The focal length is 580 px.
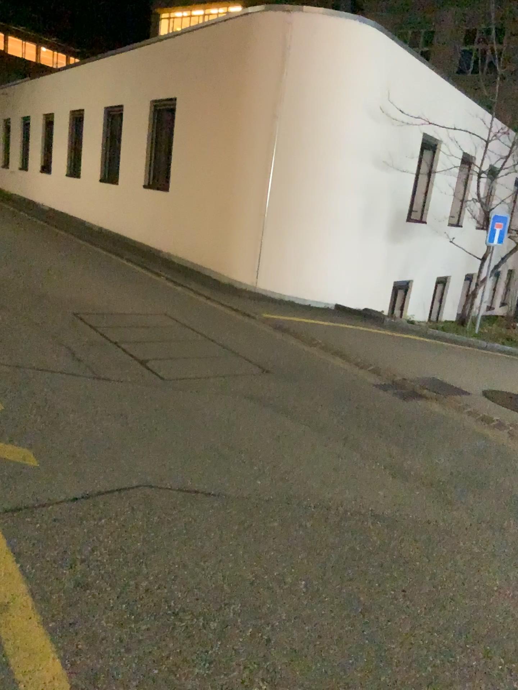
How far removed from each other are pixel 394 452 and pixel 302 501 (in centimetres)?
120

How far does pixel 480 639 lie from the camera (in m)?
2.42

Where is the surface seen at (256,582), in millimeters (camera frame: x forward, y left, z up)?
(2510, 8, -1067)

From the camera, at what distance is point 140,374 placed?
4816 millimetres

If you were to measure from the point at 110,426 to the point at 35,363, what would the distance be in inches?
48.8

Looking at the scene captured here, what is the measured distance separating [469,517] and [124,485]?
2.01m

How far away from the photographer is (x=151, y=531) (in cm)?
274

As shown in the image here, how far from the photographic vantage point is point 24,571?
2332 millimetres

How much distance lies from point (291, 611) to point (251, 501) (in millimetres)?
846

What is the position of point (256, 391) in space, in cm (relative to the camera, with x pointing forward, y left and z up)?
(496, 1, -46)

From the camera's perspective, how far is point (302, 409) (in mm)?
4730

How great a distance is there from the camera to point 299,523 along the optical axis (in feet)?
9.97

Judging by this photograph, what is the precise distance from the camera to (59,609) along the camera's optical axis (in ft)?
7.12

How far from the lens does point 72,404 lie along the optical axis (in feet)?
13.1

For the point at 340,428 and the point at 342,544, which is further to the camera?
the point at 340,428

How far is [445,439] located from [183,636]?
10.3ft

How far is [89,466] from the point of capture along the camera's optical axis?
10.6 ft

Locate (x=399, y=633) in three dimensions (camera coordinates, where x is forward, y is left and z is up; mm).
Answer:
(2363, -579, -1215)

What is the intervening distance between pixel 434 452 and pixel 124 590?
9.03 feet
